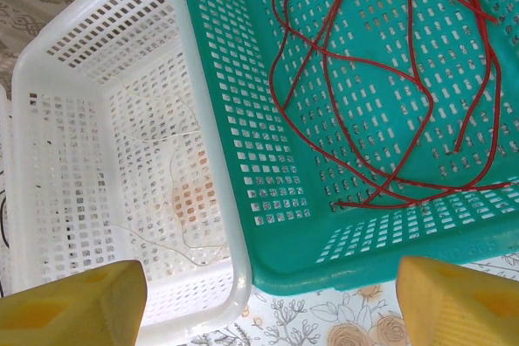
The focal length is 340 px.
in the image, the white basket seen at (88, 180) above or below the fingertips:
Above.
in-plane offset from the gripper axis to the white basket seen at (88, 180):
Left: 8.7 in and down: 5.8 in.
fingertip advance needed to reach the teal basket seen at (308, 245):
5.6 in.
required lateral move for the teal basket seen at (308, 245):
Right.
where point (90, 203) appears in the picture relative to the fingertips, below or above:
Above.
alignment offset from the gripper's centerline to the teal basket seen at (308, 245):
Right: 1.3 in and down: 4.5 in.
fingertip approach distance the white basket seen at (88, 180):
11.7 in.
